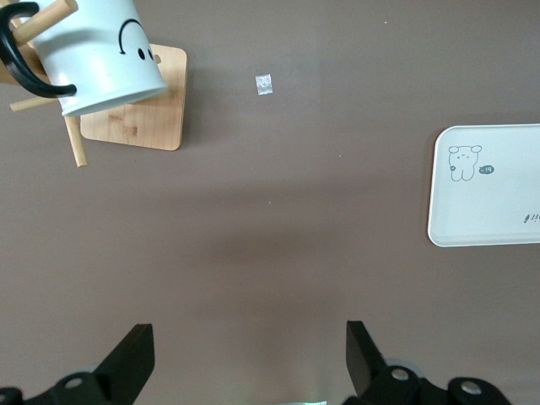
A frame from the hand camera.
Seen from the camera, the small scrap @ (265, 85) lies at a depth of 53.1 cm.
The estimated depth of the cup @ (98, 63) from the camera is 25.5 cm.
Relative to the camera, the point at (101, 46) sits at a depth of 25.3 cm.
